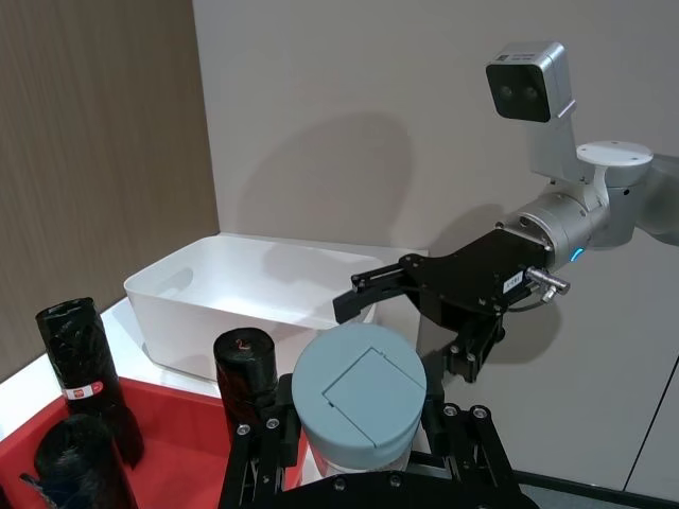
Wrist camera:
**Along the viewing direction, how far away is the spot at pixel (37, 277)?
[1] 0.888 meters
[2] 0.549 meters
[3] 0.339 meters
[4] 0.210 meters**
[2]

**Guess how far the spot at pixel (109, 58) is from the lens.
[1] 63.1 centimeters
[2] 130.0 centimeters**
[1]

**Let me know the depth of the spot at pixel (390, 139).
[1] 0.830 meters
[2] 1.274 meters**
[1]

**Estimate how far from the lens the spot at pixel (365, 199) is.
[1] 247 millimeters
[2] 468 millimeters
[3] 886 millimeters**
[3]

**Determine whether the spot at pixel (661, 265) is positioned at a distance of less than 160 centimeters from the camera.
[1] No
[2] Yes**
[2]

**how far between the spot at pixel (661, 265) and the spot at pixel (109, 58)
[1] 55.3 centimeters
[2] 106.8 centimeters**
[2]

